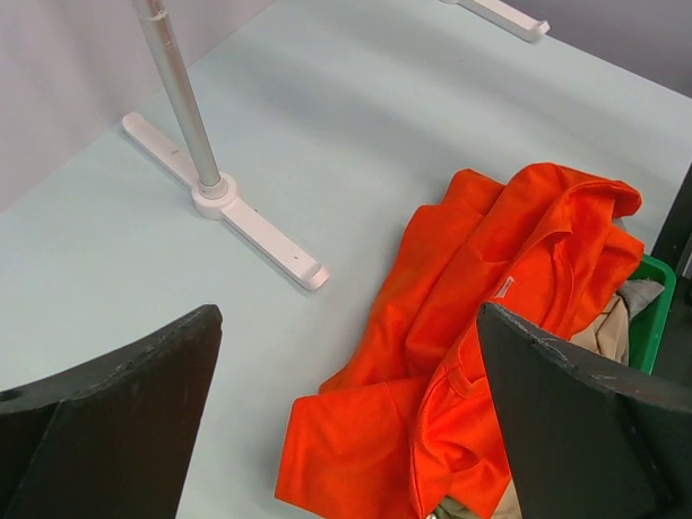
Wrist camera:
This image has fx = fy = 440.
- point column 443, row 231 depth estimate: 47.1 centimetres
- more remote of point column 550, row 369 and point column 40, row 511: point column 550, row 369
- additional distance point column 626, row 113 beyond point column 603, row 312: 19.7 centimetres
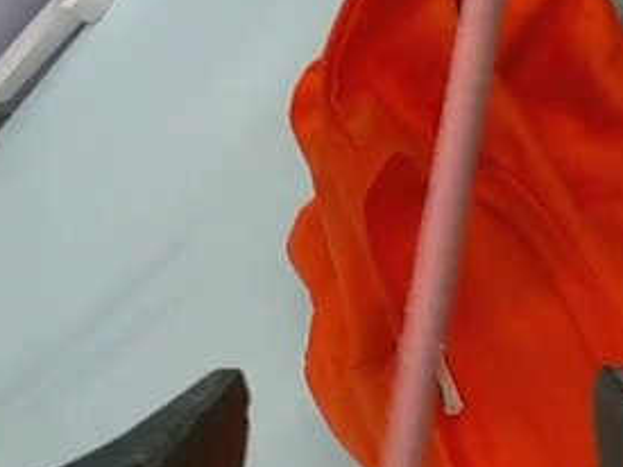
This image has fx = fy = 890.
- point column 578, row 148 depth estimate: 32.4 centimetres
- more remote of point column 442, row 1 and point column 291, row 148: point column 291, row 148
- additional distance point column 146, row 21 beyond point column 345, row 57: 40.3 centimetres
